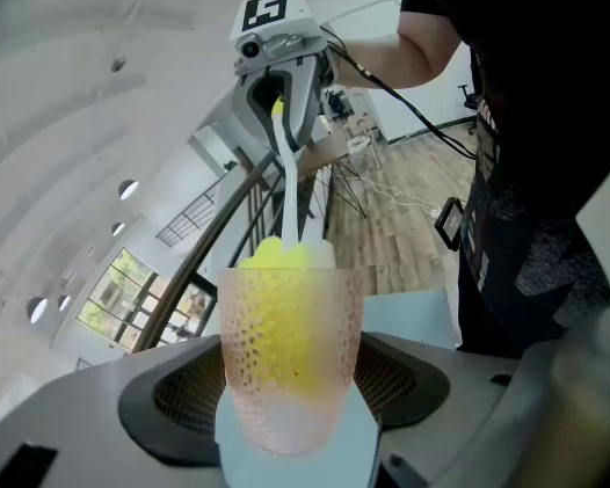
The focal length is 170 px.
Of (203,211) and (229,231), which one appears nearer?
(229,231)

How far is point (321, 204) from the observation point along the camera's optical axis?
2304 mm

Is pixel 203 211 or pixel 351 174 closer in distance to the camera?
pixel 351 174

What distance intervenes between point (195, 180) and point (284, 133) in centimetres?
504.5

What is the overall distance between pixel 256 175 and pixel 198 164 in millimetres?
3424

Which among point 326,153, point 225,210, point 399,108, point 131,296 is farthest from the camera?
point 131,296

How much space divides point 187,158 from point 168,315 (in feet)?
14.41

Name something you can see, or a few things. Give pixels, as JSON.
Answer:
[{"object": "cup", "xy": [290, 356]}]

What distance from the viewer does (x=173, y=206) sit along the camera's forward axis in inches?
186.61

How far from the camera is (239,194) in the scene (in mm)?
1132

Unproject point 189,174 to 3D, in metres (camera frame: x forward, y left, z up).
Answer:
(3.827, 2.955, 1.841)

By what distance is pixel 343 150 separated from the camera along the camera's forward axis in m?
1.49

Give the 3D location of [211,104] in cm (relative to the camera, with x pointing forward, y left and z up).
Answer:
(256.7, 171.9, 269.7)

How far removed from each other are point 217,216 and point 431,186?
2113mm

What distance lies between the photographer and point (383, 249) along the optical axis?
1514 mm

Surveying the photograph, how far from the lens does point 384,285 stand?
128.2 centimetres

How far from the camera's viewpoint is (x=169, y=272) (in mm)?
6096

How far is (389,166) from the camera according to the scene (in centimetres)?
236.8
